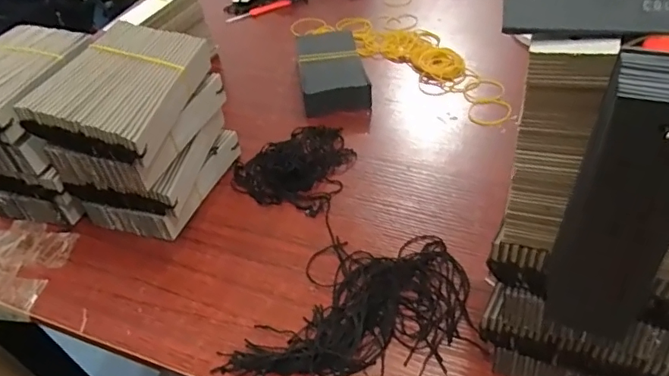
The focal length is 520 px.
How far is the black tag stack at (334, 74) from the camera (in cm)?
61.7
